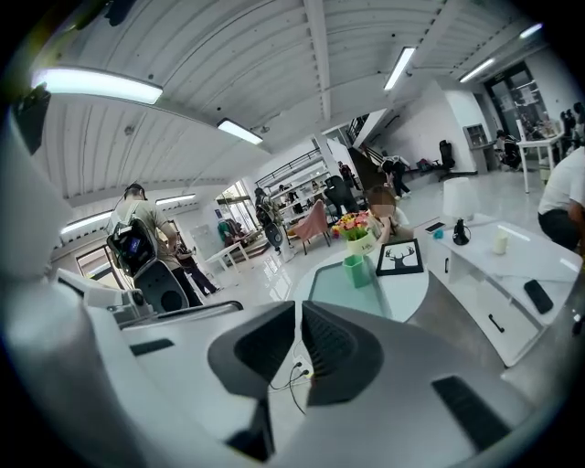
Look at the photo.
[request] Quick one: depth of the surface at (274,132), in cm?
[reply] 291 cm
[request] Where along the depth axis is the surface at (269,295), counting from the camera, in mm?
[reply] 1851 mm
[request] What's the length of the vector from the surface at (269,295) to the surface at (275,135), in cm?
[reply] 362 cm
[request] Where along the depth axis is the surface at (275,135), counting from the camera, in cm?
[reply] 310 cm
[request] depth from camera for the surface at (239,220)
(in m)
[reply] 4.77 m
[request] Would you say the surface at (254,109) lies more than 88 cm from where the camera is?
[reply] yes
